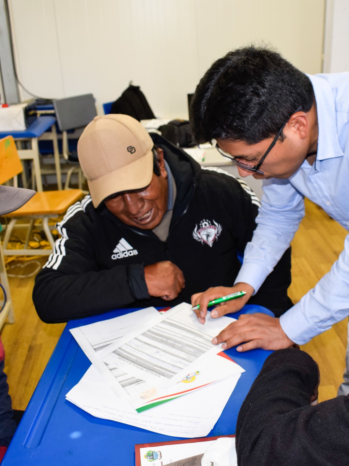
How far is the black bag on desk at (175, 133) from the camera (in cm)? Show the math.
Endpoints: (158, 128), (196, 144)
Actual size: about 36.5 cm
Apparent size = sqrt((196 - 158)^2 + (144 - 128)^2) = 41 px
Focal length: about 470 px
Depth = focal length * actual size / apparent size = 470 * 36.5 / 41 = 418.4 cm
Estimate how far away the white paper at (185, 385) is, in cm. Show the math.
Endpoints: (129, 403), (233, 361)
Actual size: about 26.9 cm
Apparent size = sqrt((233 - 129)^2 + (403 - 361)^2) = 112 px
Depth = focal length * actual size / apparent size = 470 * 26.9 / 112 = 112.9 cm
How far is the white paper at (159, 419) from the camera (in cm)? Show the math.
Endpoints: (65, 396), (224, 407)
Actual size: about 35.8 cm
Apparent size = sqrt((224 - 65)^2 + (407 - 396)^2) = 159 px
Depth = focal length * actual size / apparent size = 470 * 35.8 / 159 = 105.8 cm
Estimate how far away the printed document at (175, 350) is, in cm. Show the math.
Endpoints: (98, 356), (234, 319)
Actual size: about 38.0 cm
Apparent size = sqrt((234 - 98)^2 + (356 - 319)^2) = 141 px
Depth = focal length * actual size / apparent size = 470 * 38.0 / 141 = 126.7 cm
